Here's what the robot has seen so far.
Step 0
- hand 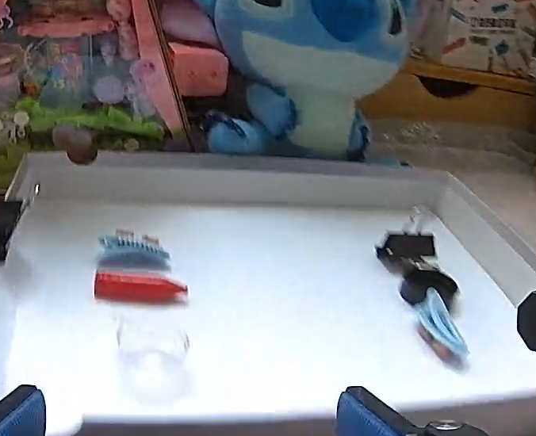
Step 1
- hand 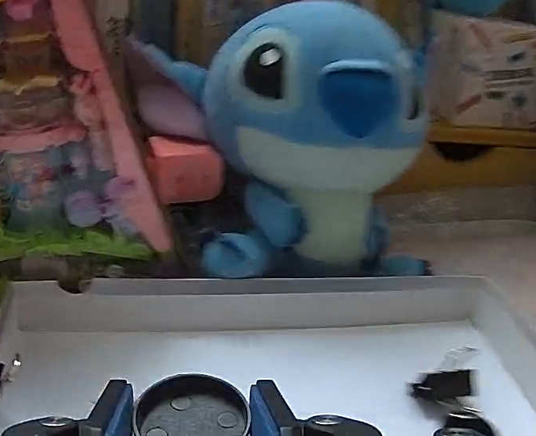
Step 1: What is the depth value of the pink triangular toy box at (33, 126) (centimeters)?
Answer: 29.6
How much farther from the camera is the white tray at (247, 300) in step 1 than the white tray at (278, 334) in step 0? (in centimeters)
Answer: 5.7
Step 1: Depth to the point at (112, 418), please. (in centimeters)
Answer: 11.0
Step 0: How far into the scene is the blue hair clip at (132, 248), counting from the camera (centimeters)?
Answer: 30.8
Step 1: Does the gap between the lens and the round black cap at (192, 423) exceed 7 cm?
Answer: yes
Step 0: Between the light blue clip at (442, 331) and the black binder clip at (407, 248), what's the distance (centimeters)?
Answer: 7.5
